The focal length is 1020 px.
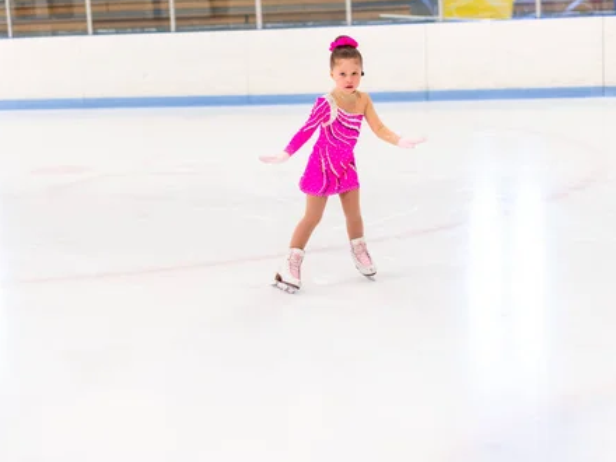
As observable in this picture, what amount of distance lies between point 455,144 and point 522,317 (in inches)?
142

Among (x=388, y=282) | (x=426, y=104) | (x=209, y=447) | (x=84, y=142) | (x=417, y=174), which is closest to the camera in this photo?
(x=209, y=447)

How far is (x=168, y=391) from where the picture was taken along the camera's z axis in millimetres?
2145

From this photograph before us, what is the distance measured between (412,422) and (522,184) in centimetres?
288

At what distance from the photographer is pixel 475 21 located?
29.7 feet

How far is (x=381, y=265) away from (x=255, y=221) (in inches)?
36.8

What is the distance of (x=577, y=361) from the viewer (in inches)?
88.6

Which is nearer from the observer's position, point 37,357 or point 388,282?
point 37,357

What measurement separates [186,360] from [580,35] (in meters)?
7.29

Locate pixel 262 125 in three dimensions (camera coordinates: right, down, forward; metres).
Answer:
(-0.34, -0.80, 7.71)

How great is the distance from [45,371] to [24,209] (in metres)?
2.34

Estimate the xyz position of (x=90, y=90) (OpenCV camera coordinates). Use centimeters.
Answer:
(-213, -138, 994)

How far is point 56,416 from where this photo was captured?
6.61 feet

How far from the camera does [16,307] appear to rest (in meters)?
2.87

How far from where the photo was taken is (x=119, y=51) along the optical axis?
9.82 meters

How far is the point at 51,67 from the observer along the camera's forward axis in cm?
1001

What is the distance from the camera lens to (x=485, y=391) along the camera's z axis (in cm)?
208

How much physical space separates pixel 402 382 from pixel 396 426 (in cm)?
25

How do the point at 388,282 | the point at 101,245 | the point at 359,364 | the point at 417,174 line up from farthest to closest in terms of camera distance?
the point at 417,174
the point at 101,245
the point at 388,282
the point at 359,364

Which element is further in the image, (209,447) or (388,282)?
(388,282)

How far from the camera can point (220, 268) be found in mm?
3296

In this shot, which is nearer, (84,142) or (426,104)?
(84,142)

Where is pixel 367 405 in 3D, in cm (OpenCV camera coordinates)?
(12, 35, 204)
